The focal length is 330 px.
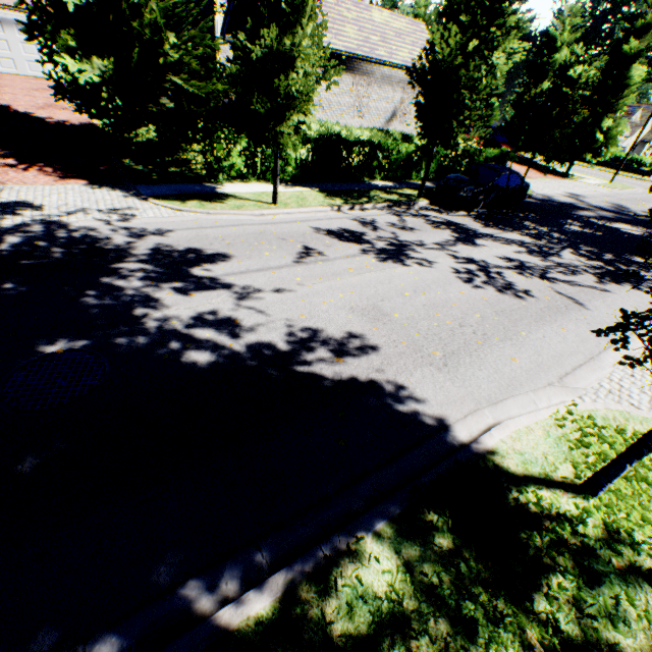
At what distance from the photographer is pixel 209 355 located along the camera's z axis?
496 cm

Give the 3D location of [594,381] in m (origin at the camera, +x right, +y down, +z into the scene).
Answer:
(4.65, 0.96, 5.65)

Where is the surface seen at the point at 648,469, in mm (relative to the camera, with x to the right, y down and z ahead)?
(4084, 1813, 4129)

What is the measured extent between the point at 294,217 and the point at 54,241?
625 centimetres

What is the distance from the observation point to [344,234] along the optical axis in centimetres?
988

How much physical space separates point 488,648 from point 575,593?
1.04 meters

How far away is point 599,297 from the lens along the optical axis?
851cm

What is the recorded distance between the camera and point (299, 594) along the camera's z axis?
270 centimetres

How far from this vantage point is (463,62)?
10438 mm

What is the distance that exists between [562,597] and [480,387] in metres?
2.70

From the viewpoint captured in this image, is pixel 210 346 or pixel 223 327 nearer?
pixel 210 346

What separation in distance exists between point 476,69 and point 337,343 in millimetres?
10801

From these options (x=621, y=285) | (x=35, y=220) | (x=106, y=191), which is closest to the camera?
(x=35, y=220)

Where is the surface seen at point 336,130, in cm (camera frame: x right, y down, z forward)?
(55, -998, 1667)

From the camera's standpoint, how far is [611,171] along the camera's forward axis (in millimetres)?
36656

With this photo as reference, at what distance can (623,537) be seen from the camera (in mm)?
3439

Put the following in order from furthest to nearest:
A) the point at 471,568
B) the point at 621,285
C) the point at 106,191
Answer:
the point at 106,191, the point at 621,285, the point at 471,568

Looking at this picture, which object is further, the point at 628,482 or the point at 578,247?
the point at 578,247

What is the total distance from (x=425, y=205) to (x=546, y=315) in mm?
8381

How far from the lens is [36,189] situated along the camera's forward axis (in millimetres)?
9453

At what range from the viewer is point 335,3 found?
1600 cm

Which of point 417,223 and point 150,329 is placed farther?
point 417,223

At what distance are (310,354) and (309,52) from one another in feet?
26.2
